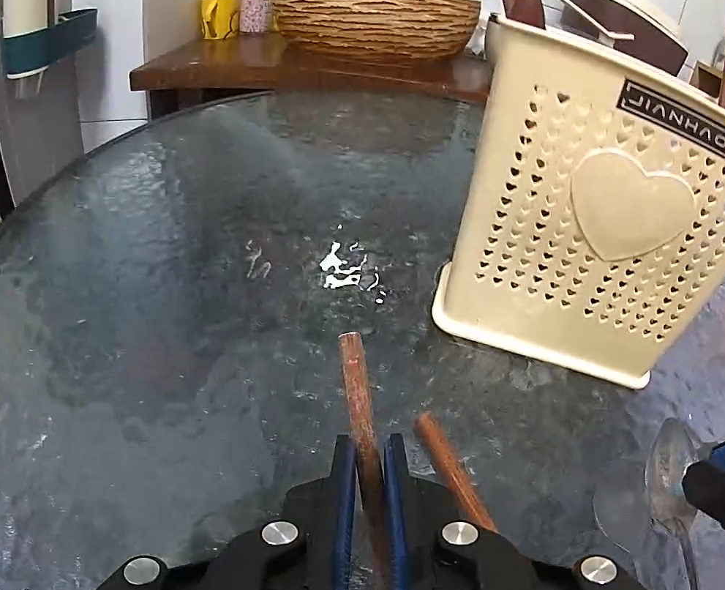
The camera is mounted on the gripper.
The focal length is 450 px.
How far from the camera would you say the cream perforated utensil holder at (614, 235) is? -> About 16.7 cm from the camera.
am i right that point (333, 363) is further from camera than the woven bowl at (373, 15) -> No.
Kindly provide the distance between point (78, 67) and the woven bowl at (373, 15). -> I get 56.3 cm.
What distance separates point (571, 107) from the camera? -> Its depth is about 14.2 cm.
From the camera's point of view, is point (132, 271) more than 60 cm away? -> No.
